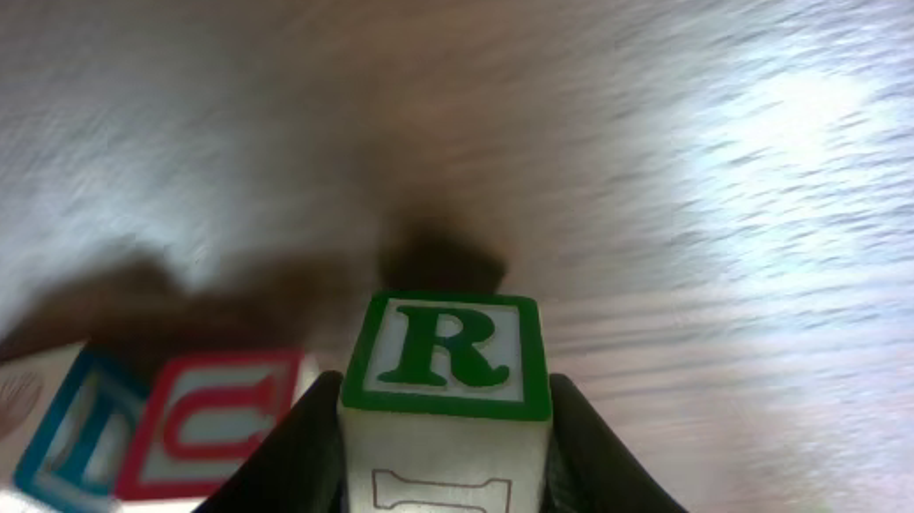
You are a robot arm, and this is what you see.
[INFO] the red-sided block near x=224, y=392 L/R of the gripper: left
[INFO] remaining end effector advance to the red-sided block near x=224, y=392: 0.8 centimetres
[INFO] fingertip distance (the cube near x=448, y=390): 1.8 centimetres
